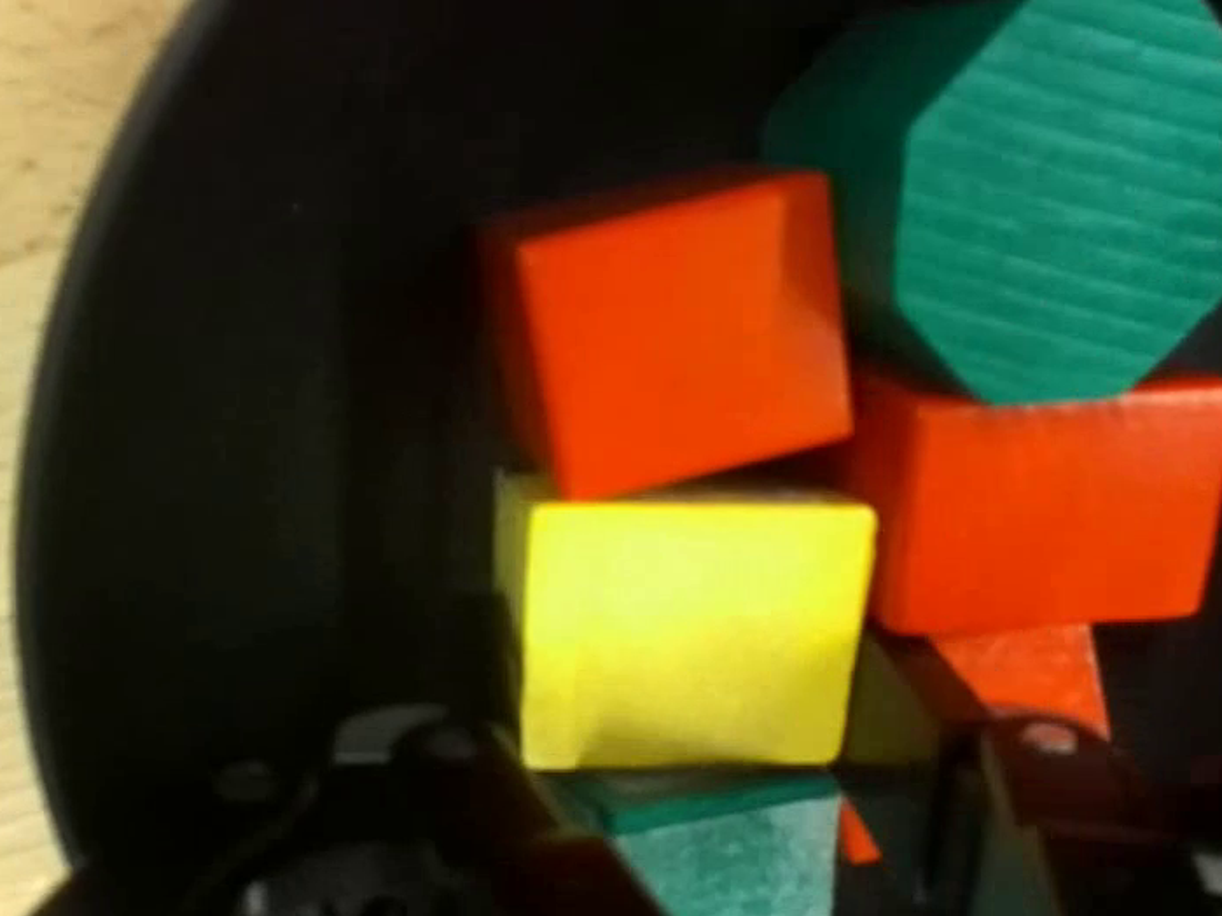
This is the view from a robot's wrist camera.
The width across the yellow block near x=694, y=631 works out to 3.8 centimeters.
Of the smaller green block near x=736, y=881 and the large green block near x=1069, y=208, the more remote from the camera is the smaller green block.
